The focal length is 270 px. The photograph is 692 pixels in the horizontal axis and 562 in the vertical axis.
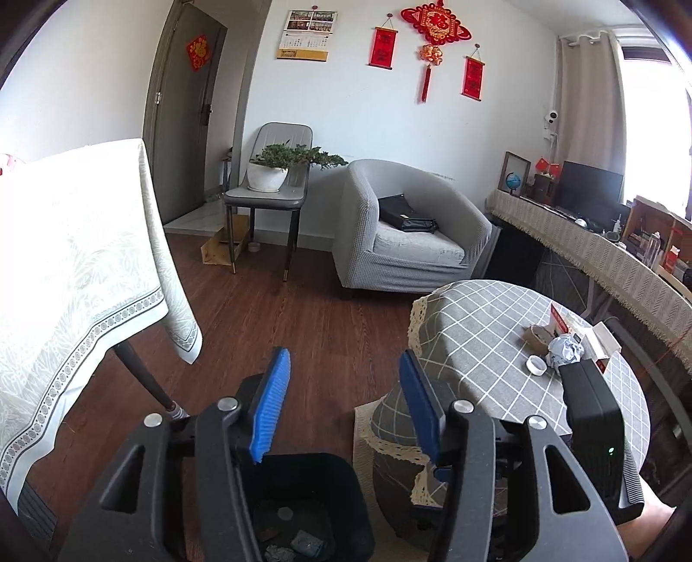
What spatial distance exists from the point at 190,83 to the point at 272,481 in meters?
2.713

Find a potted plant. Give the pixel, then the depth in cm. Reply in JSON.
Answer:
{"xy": [267, 173], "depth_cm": 121.8}

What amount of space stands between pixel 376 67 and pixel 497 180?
112.4 cm

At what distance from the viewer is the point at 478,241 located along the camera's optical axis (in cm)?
116.7

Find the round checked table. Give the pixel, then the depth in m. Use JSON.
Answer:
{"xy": [475, 346], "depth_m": 0.307}

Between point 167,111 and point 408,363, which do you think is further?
point 167,111

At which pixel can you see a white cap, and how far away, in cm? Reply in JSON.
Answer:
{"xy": [538, 365], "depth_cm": 28.1}

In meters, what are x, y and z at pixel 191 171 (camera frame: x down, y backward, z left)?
(-1.107, -2.079, 1.465)

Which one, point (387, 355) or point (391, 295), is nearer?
point (387, 355)

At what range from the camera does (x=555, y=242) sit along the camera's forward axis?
1.020 metres

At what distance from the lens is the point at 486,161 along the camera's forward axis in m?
1.493

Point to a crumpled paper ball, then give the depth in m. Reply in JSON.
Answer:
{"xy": [565, 349], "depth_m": 0.261}

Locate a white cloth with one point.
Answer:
[77,268]

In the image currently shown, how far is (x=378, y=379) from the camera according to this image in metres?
0.907

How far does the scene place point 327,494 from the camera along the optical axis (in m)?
0.450

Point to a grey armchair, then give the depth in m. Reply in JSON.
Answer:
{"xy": [406, 234], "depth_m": 1.209}

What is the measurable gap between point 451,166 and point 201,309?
1.683 meters

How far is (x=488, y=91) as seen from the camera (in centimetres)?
123.5

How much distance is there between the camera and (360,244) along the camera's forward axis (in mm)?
1095

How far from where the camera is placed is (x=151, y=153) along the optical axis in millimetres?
1474

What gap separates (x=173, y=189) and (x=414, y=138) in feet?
6.587

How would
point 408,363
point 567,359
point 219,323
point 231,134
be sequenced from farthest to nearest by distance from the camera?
point 231,134
point 219,323
point 567,359
point 408,363

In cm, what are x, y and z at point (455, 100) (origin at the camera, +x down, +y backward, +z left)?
(-120.8, -129.8, -72.0)
